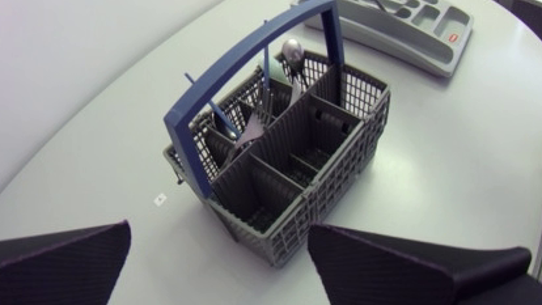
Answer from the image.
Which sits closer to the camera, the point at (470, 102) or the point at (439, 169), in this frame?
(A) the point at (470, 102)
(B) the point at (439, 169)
B
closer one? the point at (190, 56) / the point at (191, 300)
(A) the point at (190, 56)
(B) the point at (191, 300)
B
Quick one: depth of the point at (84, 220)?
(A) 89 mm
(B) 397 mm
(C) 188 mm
B
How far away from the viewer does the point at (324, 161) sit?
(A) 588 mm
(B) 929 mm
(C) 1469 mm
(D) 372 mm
D
